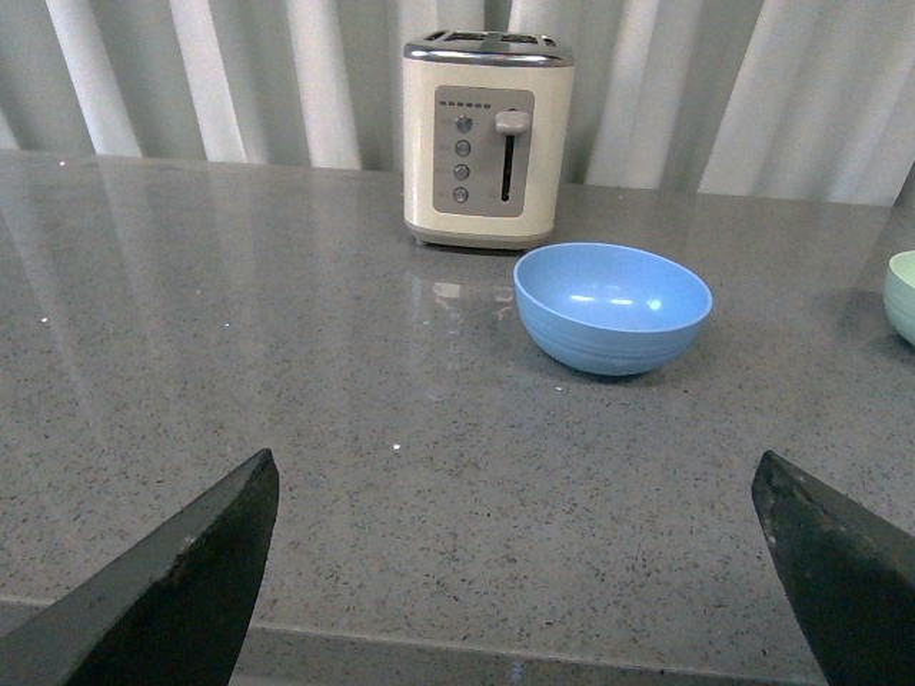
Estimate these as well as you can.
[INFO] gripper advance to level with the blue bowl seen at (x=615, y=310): 33.3cm.
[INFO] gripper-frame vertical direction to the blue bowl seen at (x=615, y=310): Down.
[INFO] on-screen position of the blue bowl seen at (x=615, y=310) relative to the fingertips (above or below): Above.
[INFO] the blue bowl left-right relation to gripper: Right.
